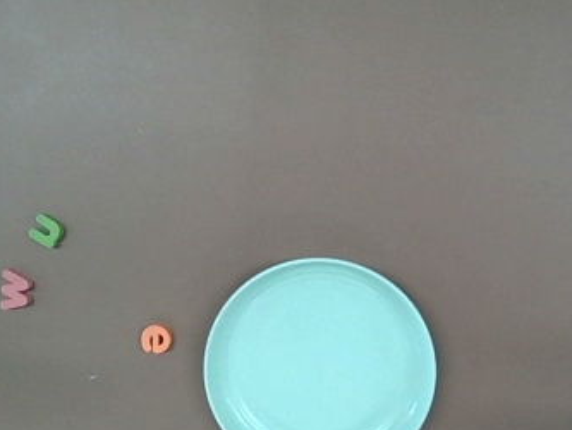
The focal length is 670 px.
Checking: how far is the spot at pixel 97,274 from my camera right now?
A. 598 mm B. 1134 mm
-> A
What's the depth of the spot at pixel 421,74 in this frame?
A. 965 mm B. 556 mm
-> B
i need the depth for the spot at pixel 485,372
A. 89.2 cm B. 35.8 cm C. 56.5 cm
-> C
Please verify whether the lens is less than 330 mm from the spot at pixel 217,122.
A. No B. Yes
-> A
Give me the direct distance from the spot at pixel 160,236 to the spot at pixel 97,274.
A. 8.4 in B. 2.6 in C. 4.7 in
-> B
